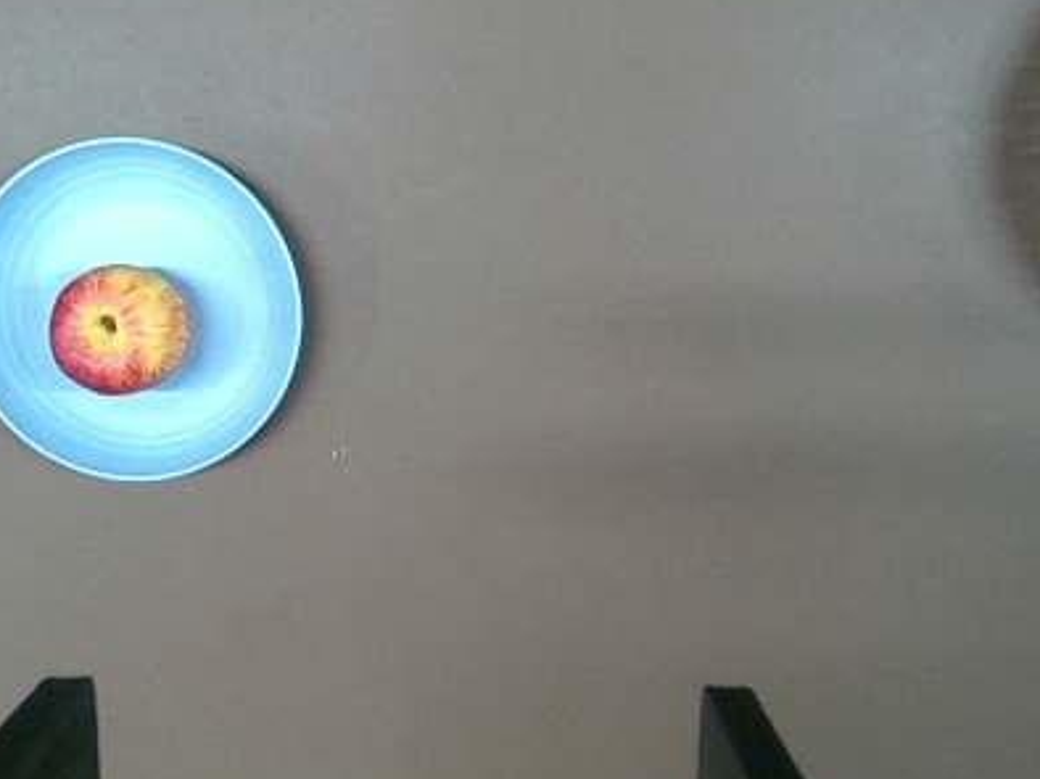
Question: Which of the apple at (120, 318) or the blue plate at (143, 202) would be the wrong answer to 'which is smaller in real life?'
Answer: the blue plate

Question: If I add a logo on one half, which half keeps it off the apple, left or right?
Answer: right

Question: Taking x to grow rightward, would the offset dx = x_object - x_centre for the apple be negative or positive?
Answer: negative

Question: A tally swapped the sizes of the two items. Which item, the blue plate at (143, 202) or the apple, did it record as the small one?
Answer: the blue plate

